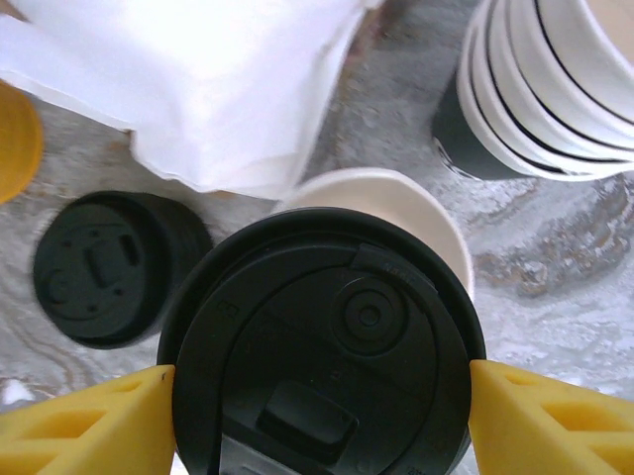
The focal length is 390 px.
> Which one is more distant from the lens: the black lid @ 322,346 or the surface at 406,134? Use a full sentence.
Ranking the black lid @ 322,346 and the surface at 406,134 by depth, the farther comes out as the surface at 406,134.
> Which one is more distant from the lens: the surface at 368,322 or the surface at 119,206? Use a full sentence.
Ranking the surface at 368,322 and the surface at 119,206 by depth, the farther comes out as the surface at 119,206.
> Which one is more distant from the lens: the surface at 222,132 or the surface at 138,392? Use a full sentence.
Ranking the surface at 222,132 and the surface at 138,392 by depth, the farther comes out as the surface at 222,132.
